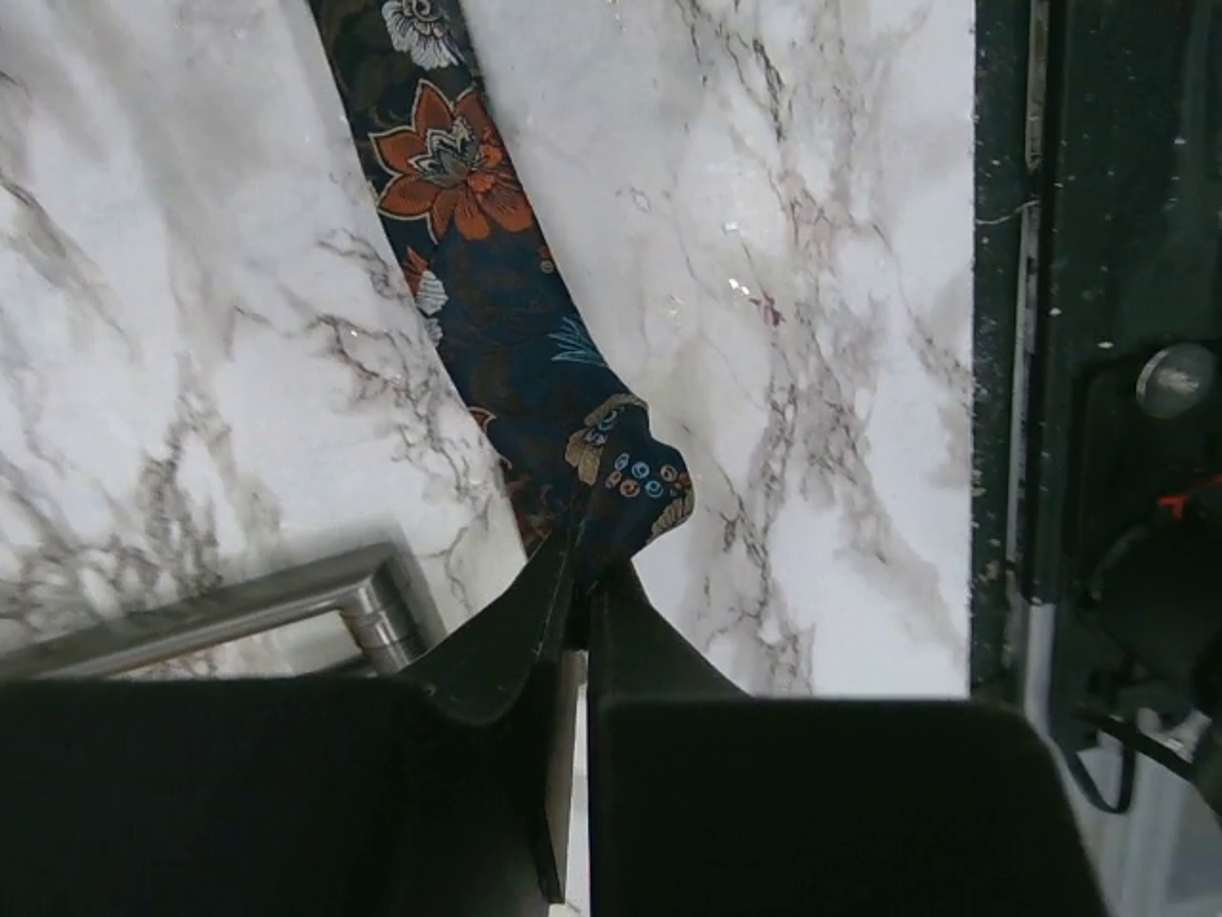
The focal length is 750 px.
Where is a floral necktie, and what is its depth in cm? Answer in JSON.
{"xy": [527, 348], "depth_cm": 18.6}
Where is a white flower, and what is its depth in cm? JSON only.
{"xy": [417, 29], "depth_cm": 20.7}
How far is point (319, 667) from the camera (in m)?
0.30
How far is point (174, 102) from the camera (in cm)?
21.4
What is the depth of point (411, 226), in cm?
21.2
